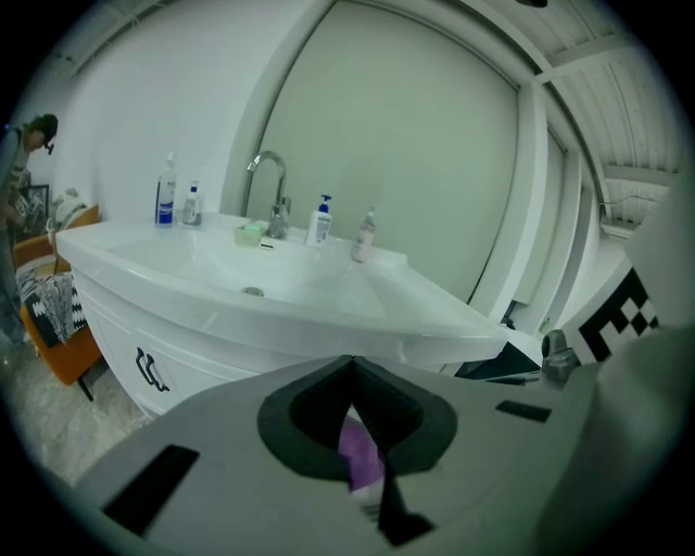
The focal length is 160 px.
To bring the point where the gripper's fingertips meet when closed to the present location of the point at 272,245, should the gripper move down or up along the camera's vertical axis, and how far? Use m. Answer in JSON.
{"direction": "up", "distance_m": 0.146}

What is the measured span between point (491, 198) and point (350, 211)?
916mm

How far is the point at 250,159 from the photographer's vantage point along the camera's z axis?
56.9 cm

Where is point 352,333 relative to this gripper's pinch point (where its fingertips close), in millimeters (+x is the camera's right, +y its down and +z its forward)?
(-5, 1, 38)

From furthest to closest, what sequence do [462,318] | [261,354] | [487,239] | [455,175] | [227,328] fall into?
[487,239] → [455,175] → [462,318] → [261,354] → [227,328]

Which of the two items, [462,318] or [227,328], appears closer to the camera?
[227,328]

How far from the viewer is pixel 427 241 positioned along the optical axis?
834 mm

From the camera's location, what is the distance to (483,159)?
27.19 inches

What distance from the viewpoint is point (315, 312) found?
0.151m

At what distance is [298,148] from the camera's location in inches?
23.69

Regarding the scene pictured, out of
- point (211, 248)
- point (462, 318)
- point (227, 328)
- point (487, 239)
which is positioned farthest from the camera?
point (487, 239)

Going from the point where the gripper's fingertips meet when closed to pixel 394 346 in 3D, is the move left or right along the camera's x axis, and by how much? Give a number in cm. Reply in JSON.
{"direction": "right", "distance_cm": 4.0}

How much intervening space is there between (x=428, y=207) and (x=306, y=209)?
610 millimetres

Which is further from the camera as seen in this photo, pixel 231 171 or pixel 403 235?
pixel 403 235

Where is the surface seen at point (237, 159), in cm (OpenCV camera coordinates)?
(-43.9, -46.3, 48.9)

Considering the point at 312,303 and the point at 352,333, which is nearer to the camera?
the point at 352,333

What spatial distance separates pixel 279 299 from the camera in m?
0.416

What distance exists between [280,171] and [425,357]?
0.562 m

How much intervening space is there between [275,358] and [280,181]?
0.481 m

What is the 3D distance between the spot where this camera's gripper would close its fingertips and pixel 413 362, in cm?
10.4

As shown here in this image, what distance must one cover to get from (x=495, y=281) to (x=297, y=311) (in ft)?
4.157

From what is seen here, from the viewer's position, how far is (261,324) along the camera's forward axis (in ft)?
0.440

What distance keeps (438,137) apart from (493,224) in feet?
2.152

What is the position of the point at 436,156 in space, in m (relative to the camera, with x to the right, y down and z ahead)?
(0.448, -0.617, 0.675)

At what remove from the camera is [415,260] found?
2.833ft

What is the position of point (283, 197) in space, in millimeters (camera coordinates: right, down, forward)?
(-200, -245, 458)

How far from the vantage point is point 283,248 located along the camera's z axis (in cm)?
47.7
